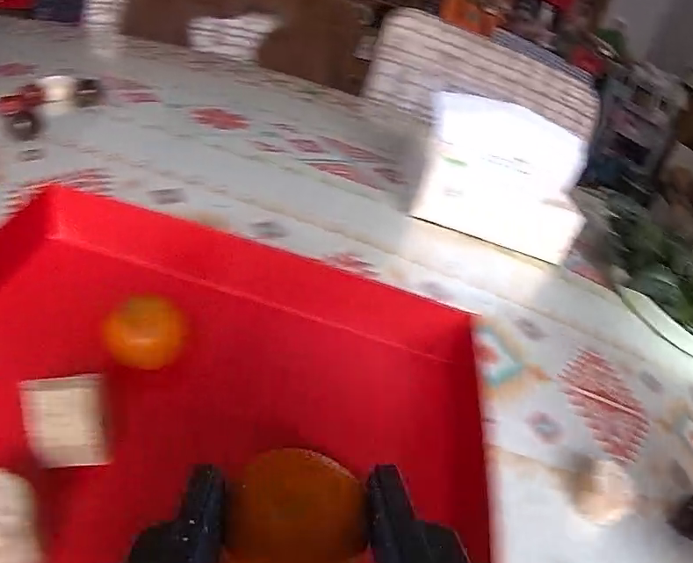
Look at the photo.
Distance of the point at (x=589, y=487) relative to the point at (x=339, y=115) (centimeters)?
Looks like 46.3 cm.

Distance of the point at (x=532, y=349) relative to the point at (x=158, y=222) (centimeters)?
Looks like 23.7 cm.

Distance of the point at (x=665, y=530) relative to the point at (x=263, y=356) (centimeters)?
Looks like 24.1 cm.

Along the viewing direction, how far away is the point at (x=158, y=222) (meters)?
Depth: 0.257 m.

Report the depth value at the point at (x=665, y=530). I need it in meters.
Roughly 0.240 m.

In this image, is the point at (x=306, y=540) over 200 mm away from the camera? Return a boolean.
False

